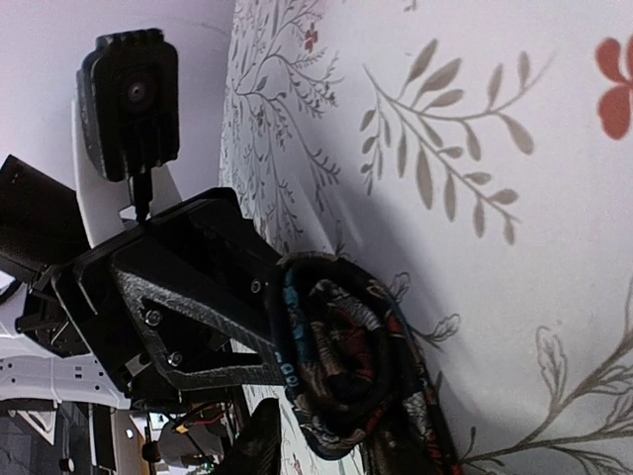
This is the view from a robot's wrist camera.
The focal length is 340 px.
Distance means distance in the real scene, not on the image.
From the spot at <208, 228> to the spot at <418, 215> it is 0.08m.
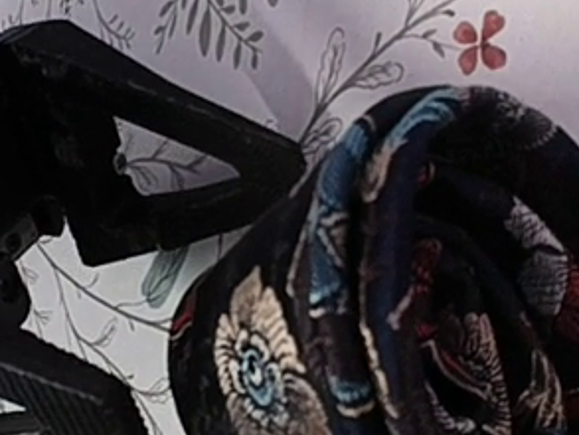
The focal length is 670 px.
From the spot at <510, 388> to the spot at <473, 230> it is 0.02m.
